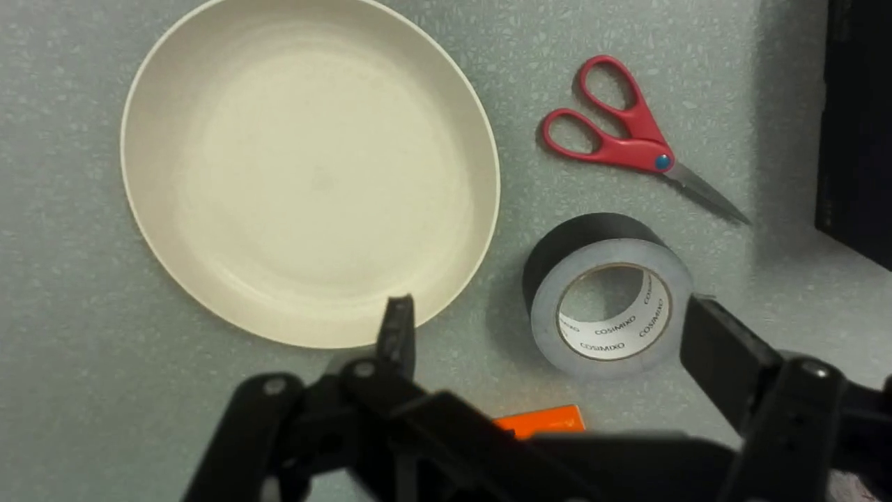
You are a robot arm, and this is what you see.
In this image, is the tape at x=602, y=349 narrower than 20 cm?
yes
